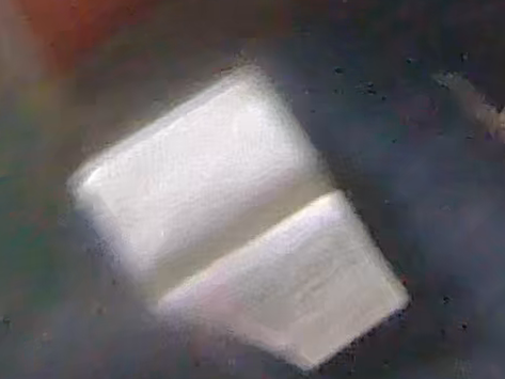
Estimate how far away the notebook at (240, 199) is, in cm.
69.1
